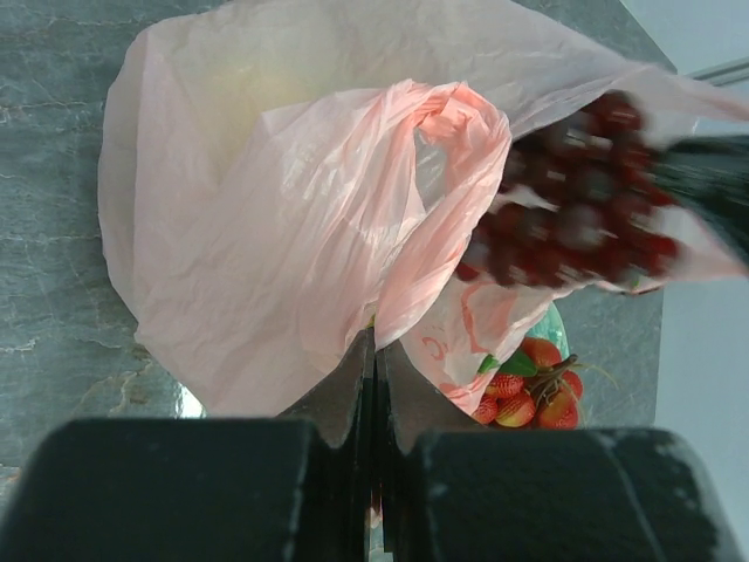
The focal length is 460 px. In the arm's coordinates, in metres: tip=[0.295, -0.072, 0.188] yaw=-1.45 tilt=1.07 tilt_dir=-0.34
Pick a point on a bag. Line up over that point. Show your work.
Bag: pixel (289, 268)
Spot straight below the gripper: (201, 318)
Offset right in the image: about -0.014 m (measured parallel to the ground, though from here the point appears right of the landing spot)
Offset up in the image: about 0.025 m
Image right, in the arm's axes = (cos(yaw), sin(yaw)) = (cos(-1.45), sin(-1.45)) = (0.121, -0.993)
Image up, in the arm's axes = (-sin(yaw), cos(yaw)) = (0.993, 0.121)
Move = offset right * image right + offset up * image up = -0.014 * (0.121, -0.993) + 0.025 * (0.993, 0.121) = (0.023, 0.017) m
Target = tip + move = (0.295, -0.072) + (0.023, 0.017) = (0.318, -0.055) m
Length of the move = sqrt(0.023^2 + 0.017^2) = 0.029 m
Lined up before the move (within 0.02 m)? 0.029 >= 0.02, so no
